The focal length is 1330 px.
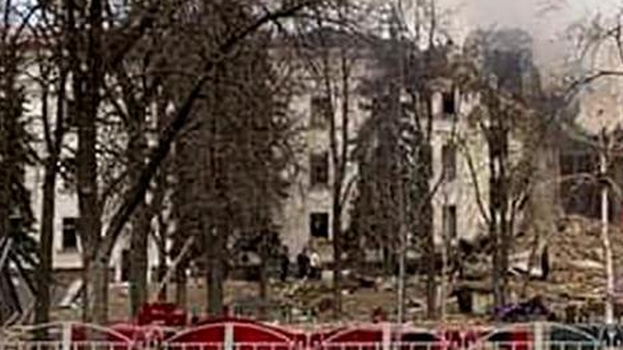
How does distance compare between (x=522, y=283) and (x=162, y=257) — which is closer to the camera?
(x=162, y=257)

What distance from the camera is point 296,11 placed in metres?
23.7

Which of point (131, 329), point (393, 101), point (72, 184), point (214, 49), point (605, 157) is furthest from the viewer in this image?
point (393, 101)

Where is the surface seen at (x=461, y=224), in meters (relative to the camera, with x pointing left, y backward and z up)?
(-7.96, -70.28, -2.64)

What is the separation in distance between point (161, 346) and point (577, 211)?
45.9 meters

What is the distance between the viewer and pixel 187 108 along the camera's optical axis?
2553cm

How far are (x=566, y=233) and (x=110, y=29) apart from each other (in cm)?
4022

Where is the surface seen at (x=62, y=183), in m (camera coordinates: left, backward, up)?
(7.12, -38.92, -0.24)

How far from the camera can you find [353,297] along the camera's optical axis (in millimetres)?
60693

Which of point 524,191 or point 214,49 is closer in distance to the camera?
point 214,49

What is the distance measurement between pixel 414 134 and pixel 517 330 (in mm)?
41191

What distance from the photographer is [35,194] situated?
220 ft

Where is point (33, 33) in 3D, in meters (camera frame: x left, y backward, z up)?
(6.30, -30.73, 3.22)

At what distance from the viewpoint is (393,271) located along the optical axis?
68163 millimetres

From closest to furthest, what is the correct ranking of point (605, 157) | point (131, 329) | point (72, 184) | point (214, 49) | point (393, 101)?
point (131, 329) < point (214, 49) < point (72, 184) < point (605, 157) < point (393, 101)

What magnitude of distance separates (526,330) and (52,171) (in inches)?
626

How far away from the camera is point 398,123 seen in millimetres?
57901

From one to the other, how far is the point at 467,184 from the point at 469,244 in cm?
308

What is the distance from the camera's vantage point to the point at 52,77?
3043 cm

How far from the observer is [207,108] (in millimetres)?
28050

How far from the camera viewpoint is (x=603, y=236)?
154 feet

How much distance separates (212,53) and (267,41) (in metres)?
1.50

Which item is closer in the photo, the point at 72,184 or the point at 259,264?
the point at 72,184
